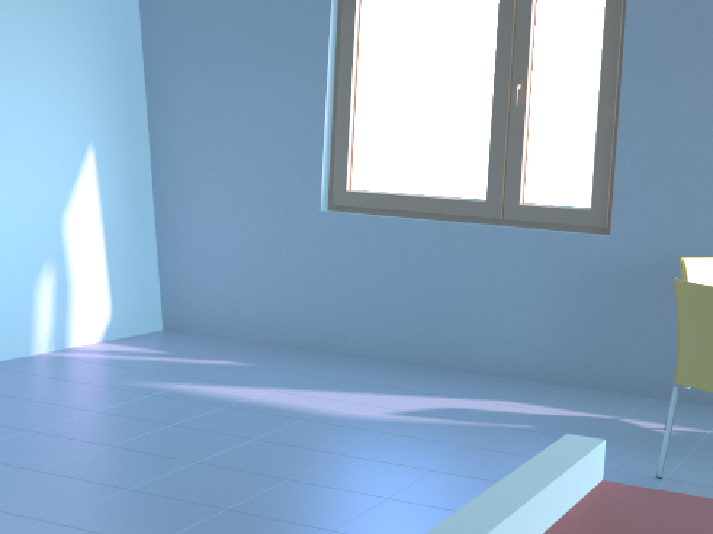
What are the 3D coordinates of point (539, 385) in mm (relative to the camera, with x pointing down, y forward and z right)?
(547, 5982, 848)

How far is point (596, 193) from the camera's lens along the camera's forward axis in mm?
5912

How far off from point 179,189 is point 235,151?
0.40m

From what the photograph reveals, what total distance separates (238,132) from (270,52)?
446mm

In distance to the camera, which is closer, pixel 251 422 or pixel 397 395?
pixel 251 422

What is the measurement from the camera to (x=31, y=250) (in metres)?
5.98

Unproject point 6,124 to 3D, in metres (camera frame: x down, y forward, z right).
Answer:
(-0.65, 5.85, -1.59)

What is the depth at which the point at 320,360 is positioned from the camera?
6.30 meters

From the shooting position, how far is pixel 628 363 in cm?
586

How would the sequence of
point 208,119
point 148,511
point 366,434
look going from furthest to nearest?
point 208,119 → point 366,434 → point 148,511

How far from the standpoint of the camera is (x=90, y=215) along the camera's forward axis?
6395mm

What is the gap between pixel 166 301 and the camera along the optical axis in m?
6.91

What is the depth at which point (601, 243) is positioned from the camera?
19.2 feet

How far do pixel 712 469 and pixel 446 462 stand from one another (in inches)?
37.9

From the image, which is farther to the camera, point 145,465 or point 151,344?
point 151,344

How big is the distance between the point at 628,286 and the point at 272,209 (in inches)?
73.3

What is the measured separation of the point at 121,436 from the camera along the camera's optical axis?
15.3 ft

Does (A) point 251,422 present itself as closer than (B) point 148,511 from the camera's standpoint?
No

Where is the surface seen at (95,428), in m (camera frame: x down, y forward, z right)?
(0.59, 4.74, -0.96)

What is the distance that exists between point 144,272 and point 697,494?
344 centimetres

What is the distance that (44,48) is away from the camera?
6.11 meters

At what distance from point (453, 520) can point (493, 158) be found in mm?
4972

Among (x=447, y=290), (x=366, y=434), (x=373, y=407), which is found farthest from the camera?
(x=447, y=290)
